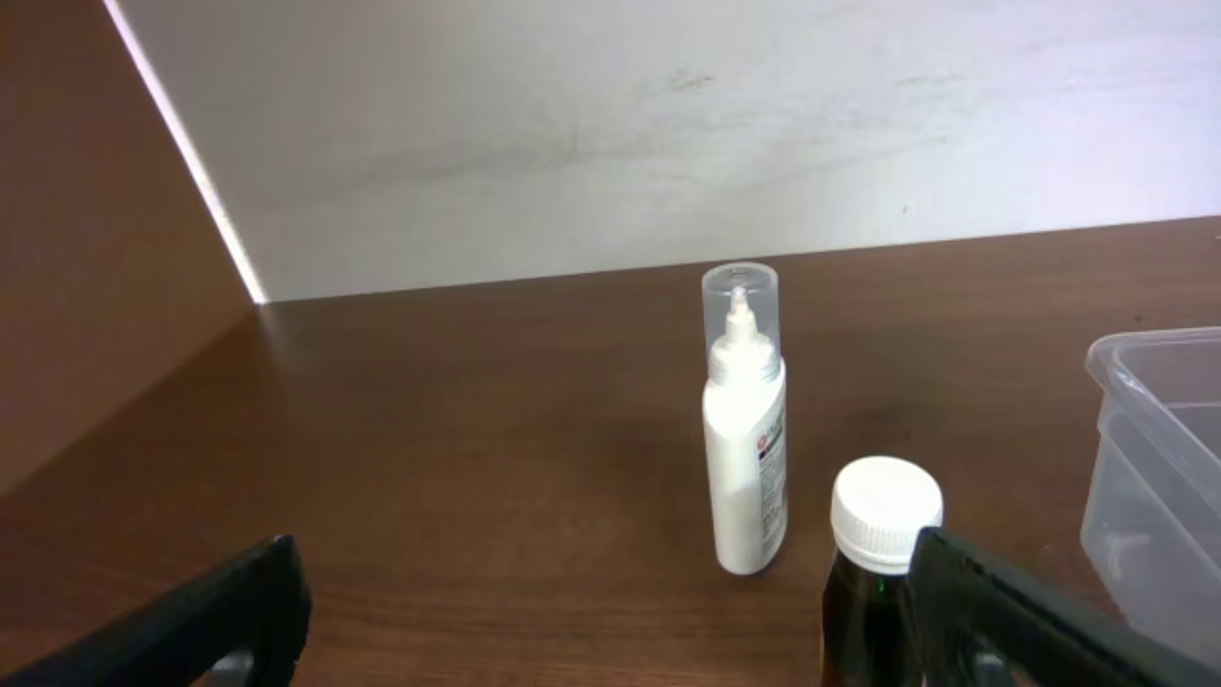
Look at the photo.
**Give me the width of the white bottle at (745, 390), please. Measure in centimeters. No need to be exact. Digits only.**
3

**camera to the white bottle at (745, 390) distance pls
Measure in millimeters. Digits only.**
245

